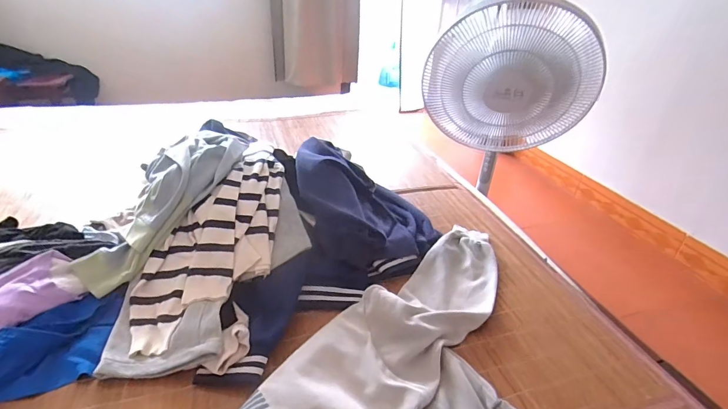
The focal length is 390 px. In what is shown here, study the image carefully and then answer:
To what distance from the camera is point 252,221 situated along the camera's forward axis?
78.6cm

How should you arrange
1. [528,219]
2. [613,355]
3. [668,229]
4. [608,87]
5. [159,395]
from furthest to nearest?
1. [528,219]
2. [608,87]
3. [668,229]
4. [613,355]
5. [159,395]

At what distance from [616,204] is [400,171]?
1.240m

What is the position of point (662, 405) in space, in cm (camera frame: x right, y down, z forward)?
(44.1, 29.7, 57.4)

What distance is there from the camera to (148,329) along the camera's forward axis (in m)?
0.658

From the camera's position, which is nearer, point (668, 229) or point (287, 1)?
point (668, 229)

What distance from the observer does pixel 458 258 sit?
850 mm

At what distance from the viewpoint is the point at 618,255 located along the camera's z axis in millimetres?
1867

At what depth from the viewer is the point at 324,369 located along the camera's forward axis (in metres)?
0.601

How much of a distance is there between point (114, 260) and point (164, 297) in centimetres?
12.7

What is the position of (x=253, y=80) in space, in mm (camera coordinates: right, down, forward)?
(-765, -858, 2677)

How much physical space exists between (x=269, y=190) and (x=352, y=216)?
0.610 ft

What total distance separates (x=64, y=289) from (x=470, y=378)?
69.4 centimetres

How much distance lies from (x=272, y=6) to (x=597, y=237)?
230.1 cm

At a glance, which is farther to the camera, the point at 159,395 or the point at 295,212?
the point at 295,212

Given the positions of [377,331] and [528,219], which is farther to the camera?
[528,219]

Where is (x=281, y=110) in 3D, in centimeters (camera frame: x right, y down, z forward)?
(-36.5, -41.7, 172.7)

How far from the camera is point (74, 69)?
2.206 meters

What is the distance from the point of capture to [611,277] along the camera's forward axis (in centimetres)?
188.7

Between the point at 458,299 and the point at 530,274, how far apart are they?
186 mm

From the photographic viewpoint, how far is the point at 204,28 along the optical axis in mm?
2460

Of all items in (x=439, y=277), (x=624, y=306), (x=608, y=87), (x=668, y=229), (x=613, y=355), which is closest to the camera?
(x=613, y=355)

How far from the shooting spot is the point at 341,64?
2588 mm
